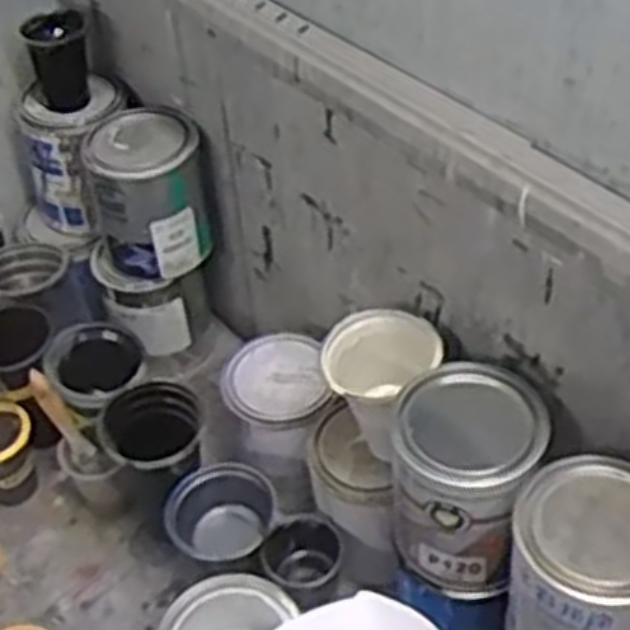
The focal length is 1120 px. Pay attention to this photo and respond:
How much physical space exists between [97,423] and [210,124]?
0.295m

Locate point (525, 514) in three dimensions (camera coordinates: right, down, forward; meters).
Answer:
(0.138, 0.131, 0.754)

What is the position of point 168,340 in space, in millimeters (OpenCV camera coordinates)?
(-153, 27, 1168)

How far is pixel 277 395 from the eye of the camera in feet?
3.342

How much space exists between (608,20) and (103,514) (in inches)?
27.87

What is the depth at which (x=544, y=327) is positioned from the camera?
793 mm

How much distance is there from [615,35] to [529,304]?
9.26 inches

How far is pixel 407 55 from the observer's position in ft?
2.476

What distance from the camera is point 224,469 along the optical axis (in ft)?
3.302

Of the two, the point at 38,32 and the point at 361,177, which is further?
the point at 38,32

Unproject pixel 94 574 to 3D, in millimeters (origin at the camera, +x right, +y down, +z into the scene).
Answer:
(-207, 244, 1059)

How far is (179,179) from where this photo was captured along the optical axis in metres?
1.044

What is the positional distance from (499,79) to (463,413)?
24.7cm

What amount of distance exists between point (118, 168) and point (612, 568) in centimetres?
57.7

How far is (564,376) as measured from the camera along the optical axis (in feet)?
2.632

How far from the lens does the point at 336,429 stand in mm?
968

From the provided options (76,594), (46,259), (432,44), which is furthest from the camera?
(46,259)

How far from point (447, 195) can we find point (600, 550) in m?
0.261

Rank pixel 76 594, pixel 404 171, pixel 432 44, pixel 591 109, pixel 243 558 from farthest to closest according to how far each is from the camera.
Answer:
pixel 76 594, pixel 243 558, pixel 404 171, pixel 432 44, pixel 591 109

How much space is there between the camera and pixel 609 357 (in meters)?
0.752

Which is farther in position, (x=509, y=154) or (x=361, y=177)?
(x=361, y=177)

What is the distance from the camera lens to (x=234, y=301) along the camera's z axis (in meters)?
1.196

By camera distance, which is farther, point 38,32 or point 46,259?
point 46,259
